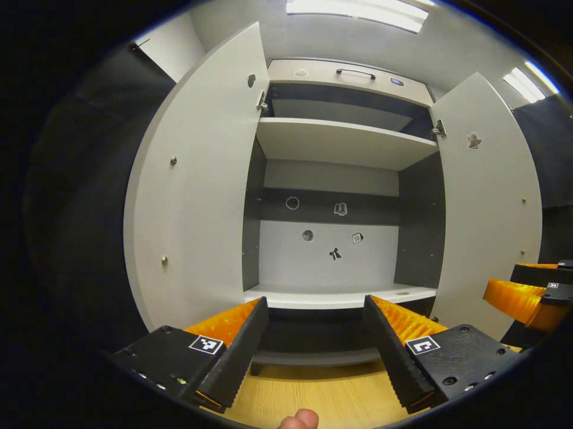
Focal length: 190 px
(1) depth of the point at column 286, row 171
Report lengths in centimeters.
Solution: 57.9 cm.
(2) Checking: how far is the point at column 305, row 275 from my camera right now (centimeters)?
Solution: 55.8 cm.
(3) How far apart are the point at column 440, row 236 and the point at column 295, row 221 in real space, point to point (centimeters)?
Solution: 40.1 cm.
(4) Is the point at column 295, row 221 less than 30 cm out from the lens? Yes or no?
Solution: No.
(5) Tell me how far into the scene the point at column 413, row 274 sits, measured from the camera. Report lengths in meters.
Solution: 0.408 m.
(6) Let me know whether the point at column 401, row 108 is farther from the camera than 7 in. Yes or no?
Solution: Yes.
